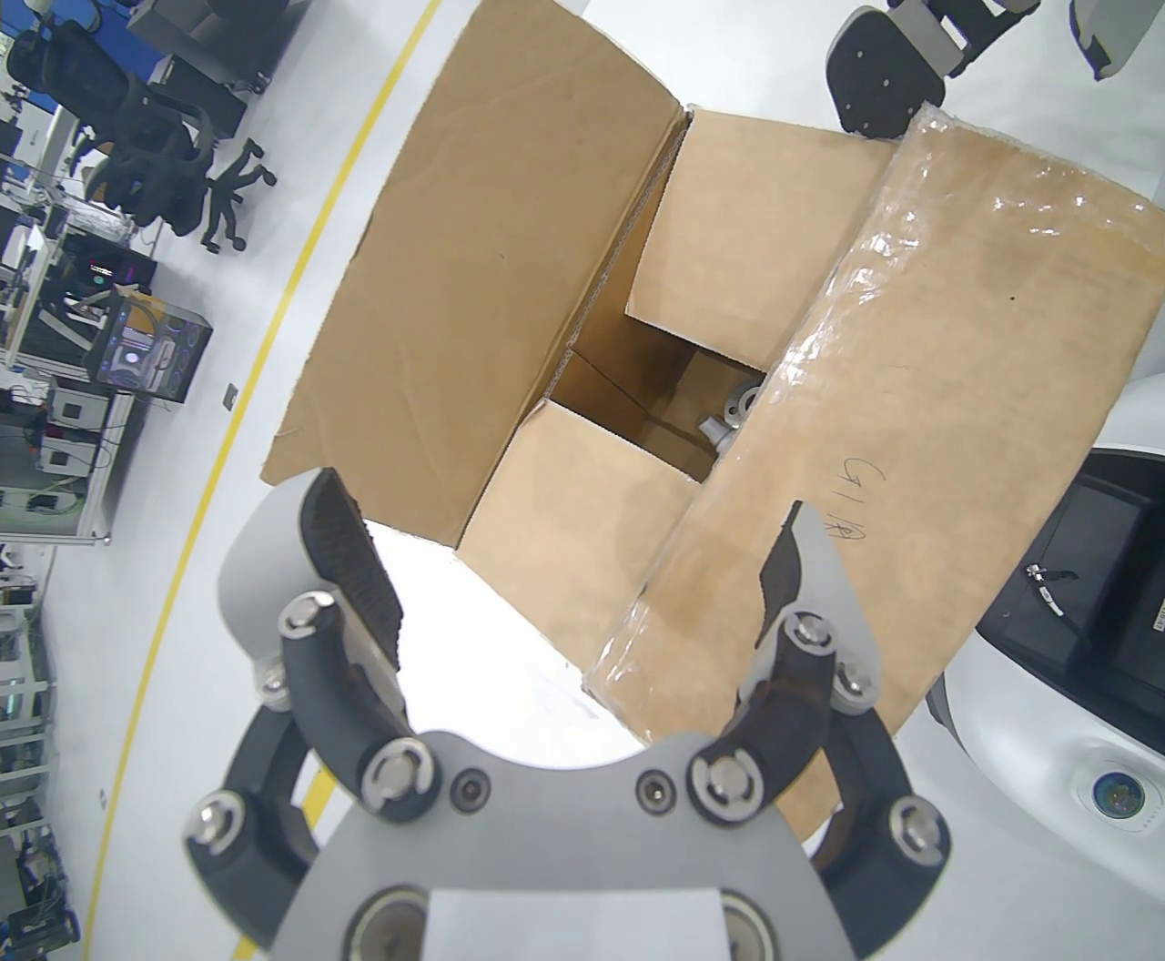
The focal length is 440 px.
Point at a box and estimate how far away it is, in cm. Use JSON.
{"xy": [944, 308], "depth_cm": 17.0}
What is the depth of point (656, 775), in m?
0.06
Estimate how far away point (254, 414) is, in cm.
196.8
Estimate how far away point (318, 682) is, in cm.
7.0
